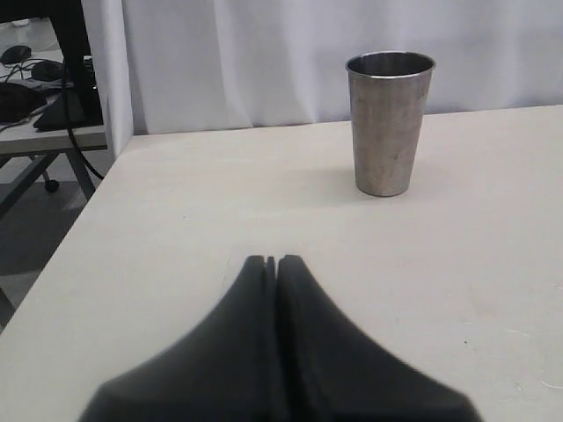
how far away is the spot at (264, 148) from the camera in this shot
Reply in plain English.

The spot at (264, 148) sits 25.1 inches from the camera.

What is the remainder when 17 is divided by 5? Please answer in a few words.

The remainder is 2.

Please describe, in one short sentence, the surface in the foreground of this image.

The surface is a pale, flat tabletop.

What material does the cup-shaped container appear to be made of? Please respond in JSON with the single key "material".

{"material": "metal"}

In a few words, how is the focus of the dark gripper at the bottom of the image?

Blurred and out of focus.

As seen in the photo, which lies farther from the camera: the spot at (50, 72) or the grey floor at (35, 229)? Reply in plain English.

Comparing how far the spot at (50, 72) and the grey floor at (35, 229) are from the camera, the farther is the grey floor at (35, 229).

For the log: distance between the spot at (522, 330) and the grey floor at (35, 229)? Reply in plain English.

A straight line from the spot at (522, 330) to the grey floor at (35, 229) would be 75.5 inches long.

